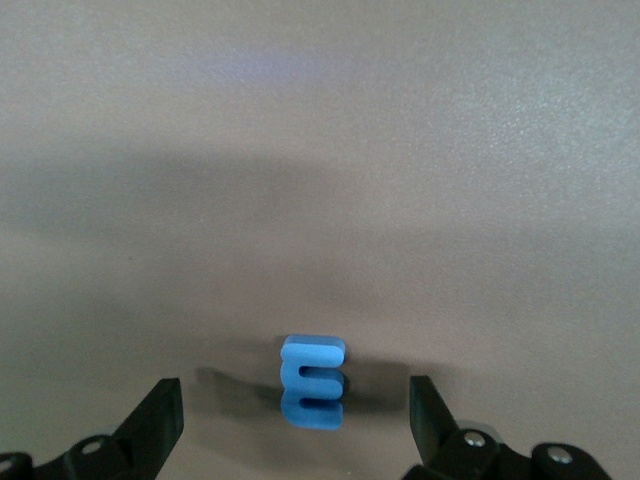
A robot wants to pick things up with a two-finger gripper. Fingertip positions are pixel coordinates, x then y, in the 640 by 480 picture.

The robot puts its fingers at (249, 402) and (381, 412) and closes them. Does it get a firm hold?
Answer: Yes

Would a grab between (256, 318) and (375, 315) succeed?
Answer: No

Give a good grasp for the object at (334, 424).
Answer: [[257, 373], [372, 379]]

